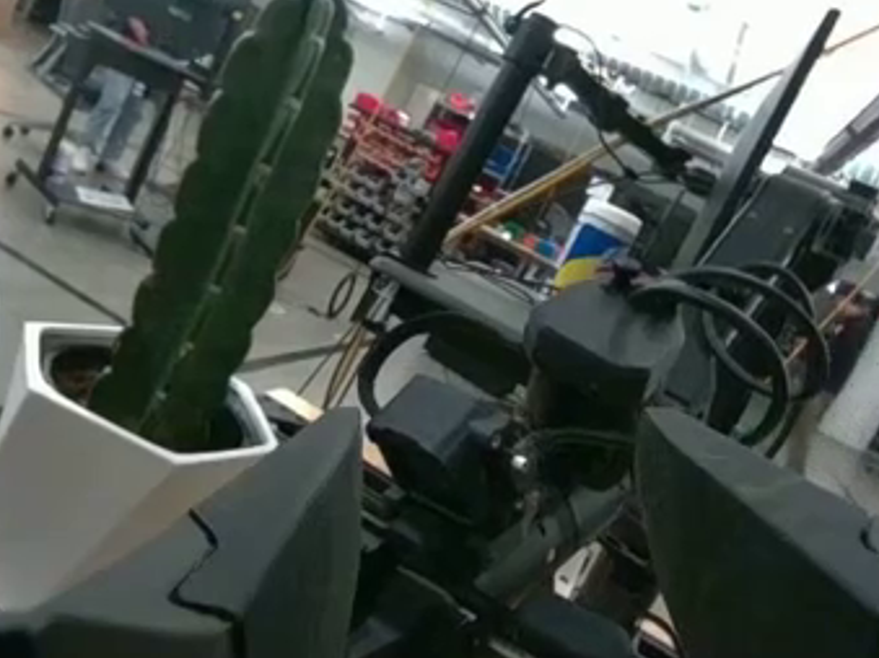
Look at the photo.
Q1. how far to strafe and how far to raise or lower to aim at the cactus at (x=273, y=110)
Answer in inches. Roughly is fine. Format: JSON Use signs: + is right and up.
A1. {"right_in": -3, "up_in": 0}

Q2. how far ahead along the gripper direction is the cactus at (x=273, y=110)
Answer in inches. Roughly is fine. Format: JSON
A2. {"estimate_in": 12}

